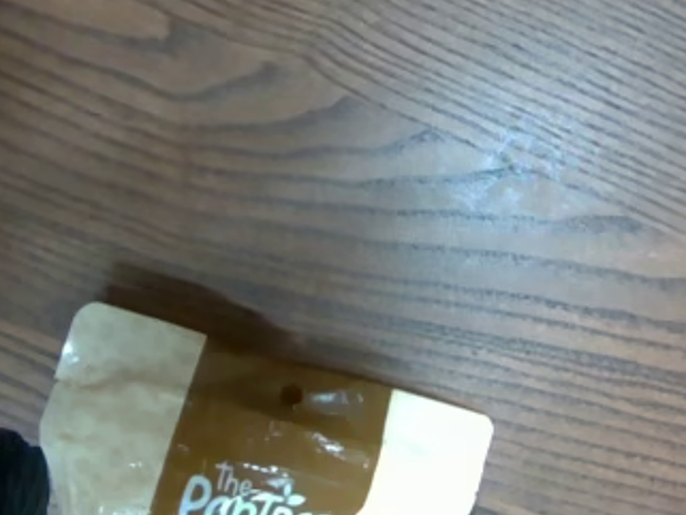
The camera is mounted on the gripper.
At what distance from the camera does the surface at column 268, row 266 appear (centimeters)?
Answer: 25.5
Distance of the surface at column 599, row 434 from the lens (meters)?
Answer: 0.268
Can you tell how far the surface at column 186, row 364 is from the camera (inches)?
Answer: 9.3
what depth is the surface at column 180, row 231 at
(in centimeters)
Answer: 25.2
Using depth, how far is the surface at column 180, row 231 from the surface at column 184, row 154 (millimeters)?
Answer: 28
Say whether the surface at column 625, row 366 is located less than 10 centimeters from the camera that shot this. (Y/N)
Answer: N
